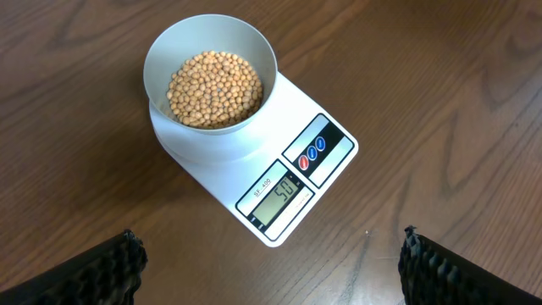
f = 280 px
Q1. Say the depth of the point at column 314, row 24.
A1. Roughly 37.1 cm.

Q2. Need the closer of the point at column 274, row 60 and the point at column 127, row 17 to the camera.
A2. The point at column 274, row 60.

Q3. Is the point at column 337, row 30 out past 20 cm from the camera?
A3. Yes.

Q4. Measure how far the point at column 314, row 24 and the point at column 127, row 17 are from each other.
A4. Roughly 24.6 cm.

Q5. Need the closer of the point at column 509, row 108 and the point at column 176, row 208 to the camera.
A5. The point at column 176, row 208.

